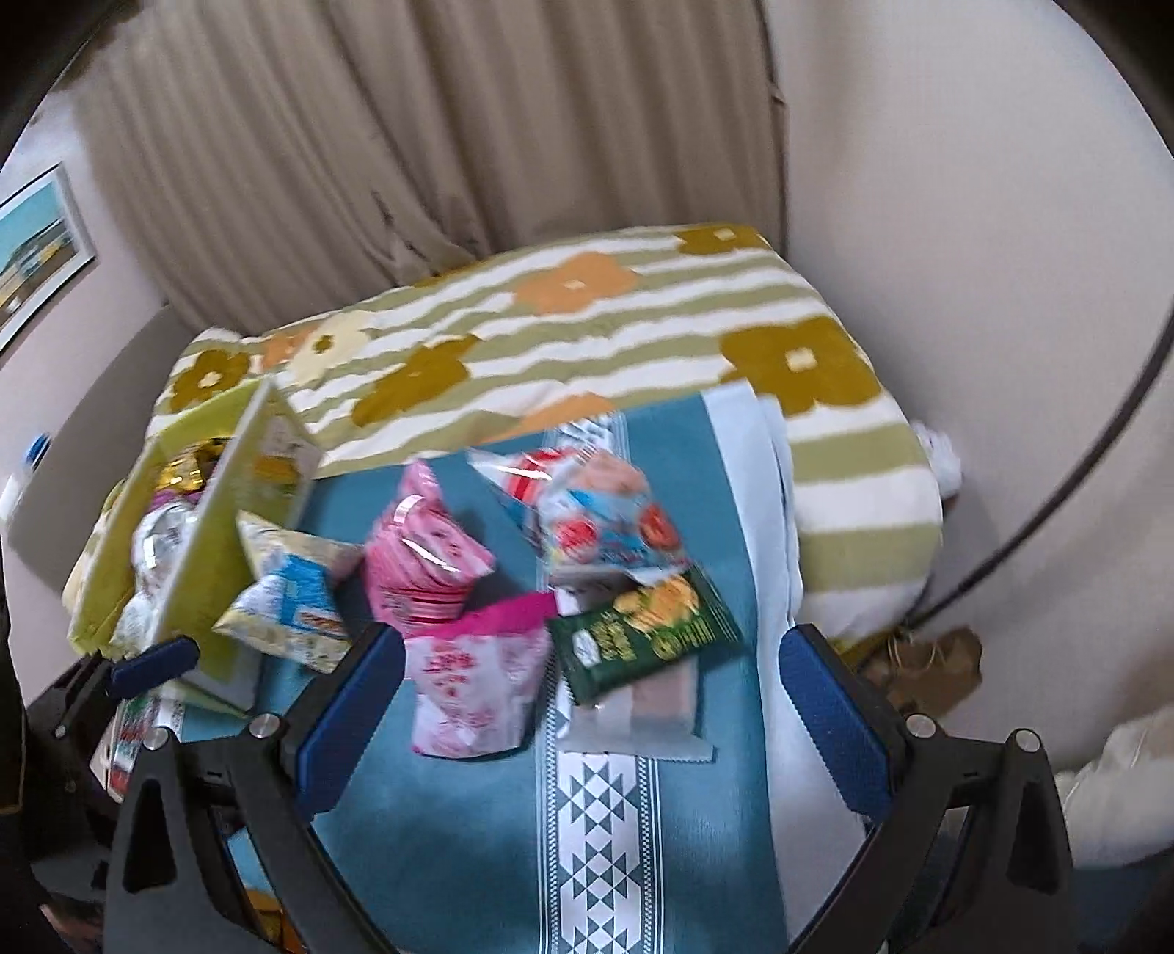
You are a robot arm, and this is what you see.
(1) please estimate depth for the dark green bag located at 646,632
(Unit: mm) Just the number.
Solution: 228
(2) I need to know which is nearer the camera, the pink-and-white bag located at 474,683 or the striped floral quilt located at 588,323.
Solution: pink-and-white bag
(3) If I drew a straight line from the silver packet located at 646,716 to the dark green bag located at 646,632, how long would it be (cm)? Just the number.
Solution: 4.6
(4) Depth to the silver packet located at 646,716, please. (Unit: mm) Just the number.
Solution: 219
